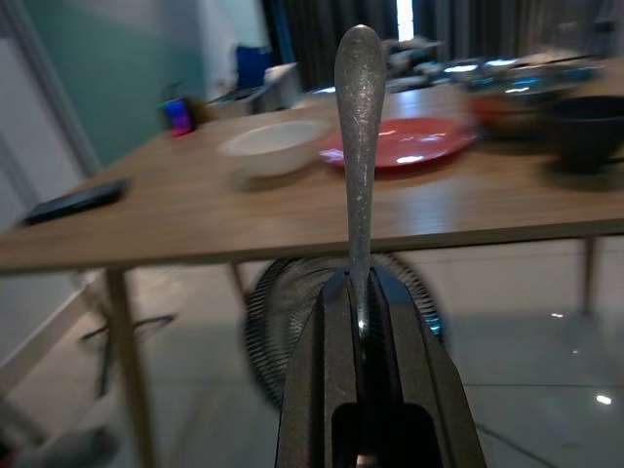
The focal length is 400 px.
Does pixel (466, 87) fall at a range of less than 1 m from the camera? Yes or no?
Yes.
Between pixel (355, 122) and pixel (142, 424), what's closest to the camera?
pixel (355, 122)
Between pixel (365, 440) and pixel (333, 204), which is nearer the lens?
pixel (365, 440)
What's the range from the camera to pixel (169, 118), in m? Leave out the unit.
0.971
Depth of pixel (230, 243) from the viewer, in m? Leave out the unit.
0.426
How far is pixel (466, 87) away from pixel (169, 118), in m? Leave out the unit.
0.696
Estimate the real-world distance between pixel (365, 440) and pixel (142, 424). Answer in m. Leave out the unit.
0.811
